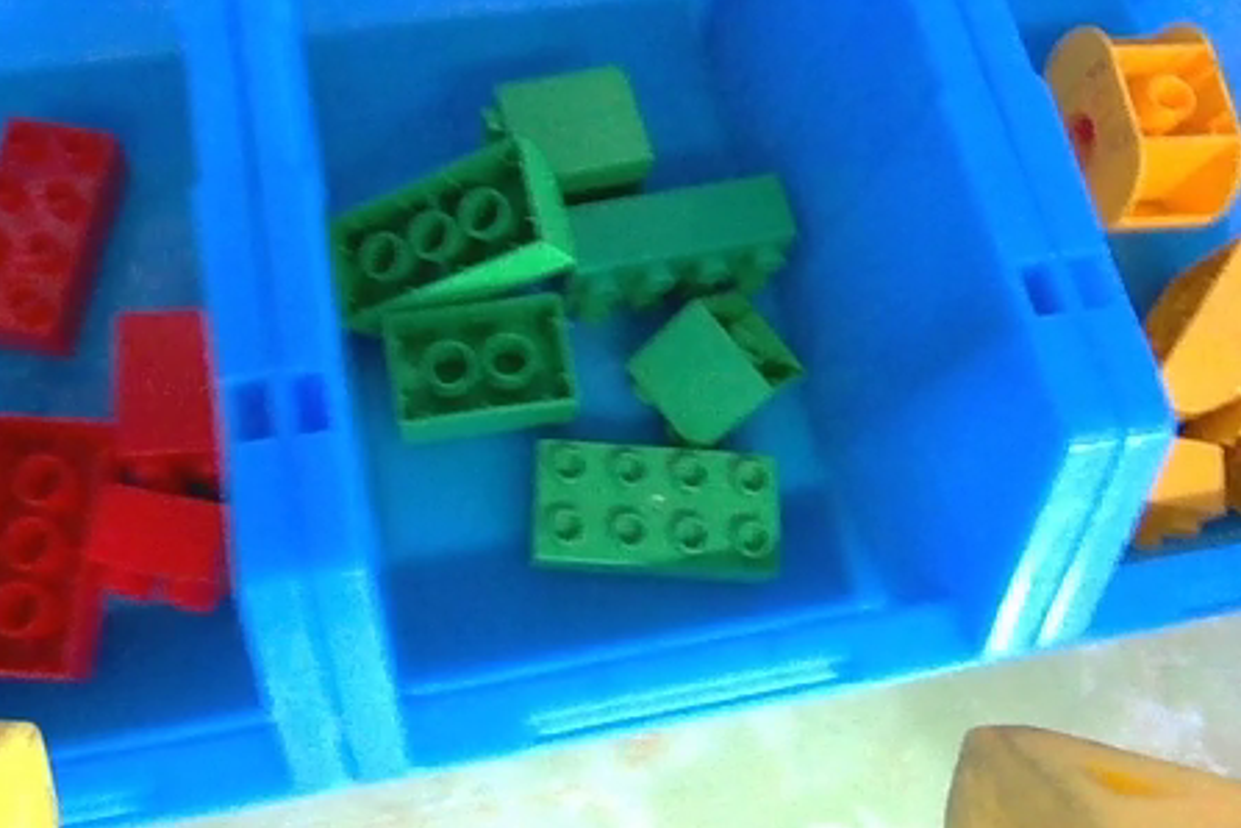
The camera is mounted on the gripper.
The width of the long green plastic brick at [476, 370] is 0.035 meters.
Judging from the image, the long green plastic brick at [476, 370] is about 0.049 meters long.
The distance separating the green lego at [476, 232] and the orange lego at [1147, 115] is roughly 0.199 meters.
